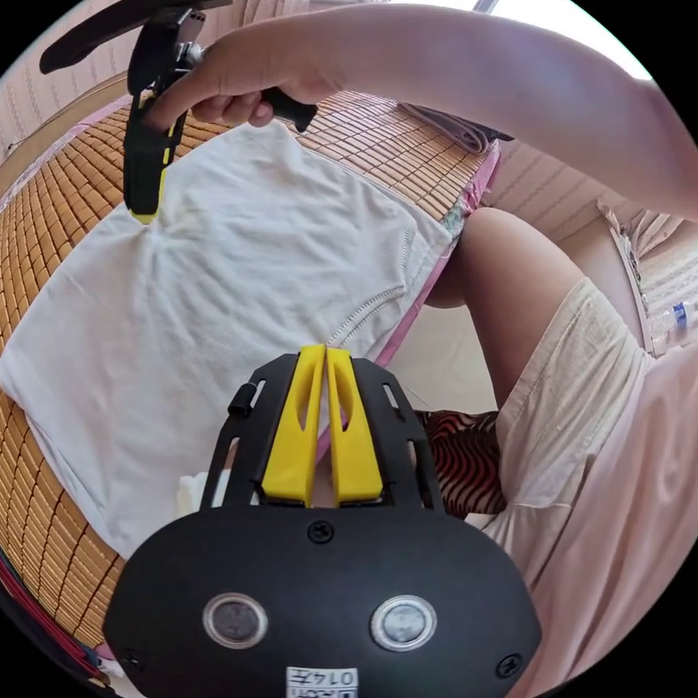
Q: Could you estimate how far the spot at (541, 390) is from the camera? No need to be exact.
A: 19 centimeters
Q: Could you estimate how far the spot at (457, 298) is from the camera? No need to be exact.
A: 45 centimeters
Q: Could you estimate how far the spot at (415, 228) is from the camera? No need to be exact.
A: 25 centimeters
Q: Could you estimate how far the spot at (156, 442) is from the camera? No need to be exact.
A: 13 centimeters
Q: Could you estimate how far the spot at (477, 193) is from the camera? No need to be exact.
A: 39 centimeters
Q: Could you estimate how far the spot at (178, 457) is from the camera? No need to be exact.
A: 13 centimeters
